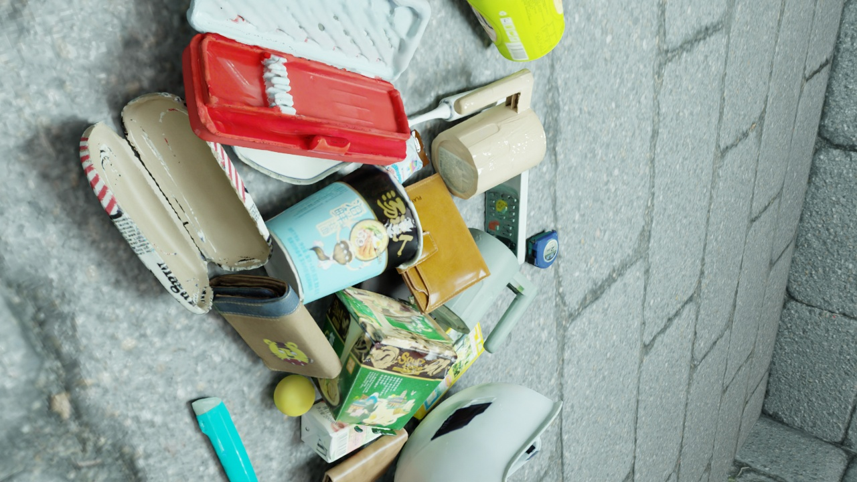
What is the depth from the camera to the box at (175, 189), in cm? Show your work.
Edges: (85, 129), (210, 309)
True size parallel to the image plane ≈ 16.1 cm
Apparent size = sqrt((210 - 85)^2 + (309 - 129)^2) = 219 px
Focal length ≈ 610 px
Depth = focal length * true size / apparent size = 610 * 16.1 / 219 = 44.8 cm
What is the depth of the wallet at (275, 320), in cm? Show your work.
Edges: (231, 274), (324, 378)
True size parallel to the image plane ≈ 12.2 cm
Apparent size = sqrt((324 - 231)^2 + (378 - 274)^2) = 140 px
Depth = focal length * true size / apparent size = 610 * 12.2 / 140 = 53.2 cm
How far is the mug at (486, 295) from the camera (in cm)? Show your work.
Edges: (508, 247), (455, 330)
True size parallel to the image plane ≈ 11.9 cm
Apparent size = sqrt((508 - 455)^2 + (330 - 247)^2) = 98 px
Depth = focal length * true size / apparent size = 610 * 11.9 / 98 = 74.1 cm
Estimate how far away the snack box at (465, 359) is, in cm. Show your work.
Edges: (454, 329), (419, 420)
True size parallel to the image plane ≈ 12.4 cm
Apparent size = sqrt((454 - 419)^2 + (420 - 329)^2) = 97 px
Depth = focal length * true size / apparent size = 610 * 12.4 / 97 = 78.0 cm
